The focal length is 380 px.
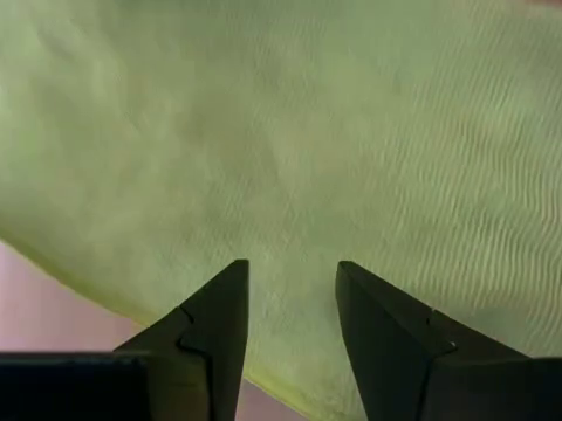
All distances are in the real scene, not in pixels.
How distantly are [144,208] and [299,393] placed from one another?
0.087 metres

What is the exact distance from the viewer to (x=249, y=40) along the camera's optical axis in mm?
150

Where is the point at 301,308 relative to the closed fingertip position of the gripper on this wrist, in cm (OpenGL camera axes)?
(0.2, -1.4, -2.2)

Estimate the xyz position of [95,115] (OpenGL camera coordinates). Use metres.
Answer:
(-0.076, 0.039, -0.151)

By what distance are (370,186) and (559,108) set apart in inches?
2.76

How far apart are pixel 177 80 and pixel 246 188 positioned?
53 mm

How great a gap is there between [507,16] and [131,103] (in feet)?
0.479

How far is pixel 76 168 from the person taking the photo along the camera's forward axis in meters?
0.148

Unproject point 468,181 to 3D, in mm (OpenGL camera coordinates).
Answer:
(65, 10, -134)

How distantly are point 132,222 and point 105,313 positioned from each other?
0.035 m

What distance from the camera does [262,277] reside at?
13.4 cm

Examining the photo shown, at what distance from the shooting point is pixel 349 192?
137mm

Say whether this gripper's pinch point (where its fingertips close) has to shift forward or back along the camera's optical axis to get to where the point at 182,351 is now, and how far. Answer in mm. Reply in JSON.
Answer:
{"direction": "back", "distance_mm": 53}

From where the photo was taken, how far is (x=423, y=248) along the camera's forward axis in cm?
13.1

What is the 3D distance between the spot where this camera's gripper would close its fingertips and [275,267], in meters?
0.026

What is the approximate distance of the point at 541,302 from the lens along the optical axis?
0.125 metres

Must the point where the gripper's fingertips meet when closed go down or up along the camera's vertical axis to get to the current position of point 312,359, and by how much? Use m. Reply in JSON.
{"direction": "down", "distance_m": 0.031}

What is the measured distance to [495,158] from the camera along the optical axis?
0.440 feet

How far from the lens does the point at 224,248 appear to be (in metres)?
0.137

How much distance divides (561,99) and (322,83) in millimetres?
83

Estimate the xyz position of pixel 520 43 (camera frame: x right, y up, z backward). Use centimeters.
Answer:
(8.6, 6.0, -14.0)

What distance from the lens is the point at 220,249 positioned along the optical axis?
0.451 feet
